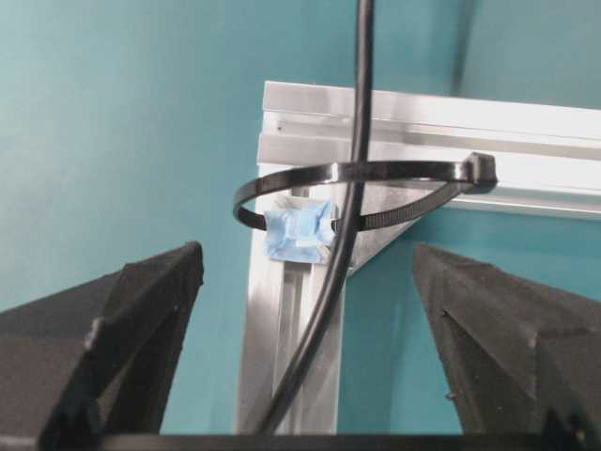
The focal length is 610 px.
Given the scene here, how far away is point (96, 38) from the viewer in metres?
0.225

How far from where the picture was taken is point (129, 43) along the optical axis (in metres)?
0.225

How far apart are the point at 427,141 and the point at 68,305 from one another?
12.9 cm

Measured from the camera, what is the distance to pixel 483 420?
4.62 inches

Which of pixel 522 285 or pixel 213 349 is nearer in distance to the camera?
pixel 522 285

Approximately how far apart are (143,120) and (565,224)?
15.2 cm

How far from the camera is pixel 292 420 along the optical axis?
0.174 meters

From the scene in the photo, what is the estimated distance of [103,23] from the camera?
227 mm

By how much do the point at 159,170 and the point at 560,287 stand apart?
0.468 ft

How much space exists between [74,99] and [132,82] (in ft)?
0.071

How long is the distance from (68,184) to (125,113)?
3.2cm

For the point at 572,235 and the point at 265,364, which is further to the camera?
the point at 572,235

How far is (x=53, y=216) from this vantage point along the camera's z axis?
0.208m

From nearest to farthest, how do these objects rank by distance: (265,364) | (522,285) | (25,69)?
(522,285) < (265,364) < (25,69)

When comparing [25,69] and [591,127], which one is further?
[25,69]

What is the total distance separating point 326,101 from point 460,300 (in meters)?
0.092

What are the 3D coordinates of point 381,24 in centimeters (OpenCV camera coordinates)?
(3.2, -7.8, 22.7)

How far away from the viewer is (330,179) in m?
0.129

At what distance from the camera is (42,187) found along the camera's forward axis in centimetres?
21.1

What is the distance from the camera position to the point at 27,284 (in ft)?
0.665

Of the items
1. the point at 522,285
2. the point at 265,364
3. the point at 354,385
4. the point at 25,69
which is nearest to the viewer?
the point at 522,285

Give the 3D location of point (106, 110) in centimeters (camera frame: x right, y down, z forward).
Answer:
(-6.8, -4.4, 21.8)

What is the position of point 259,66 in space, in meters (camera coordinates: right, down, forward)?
(-0.014, -0.061, 0.223)
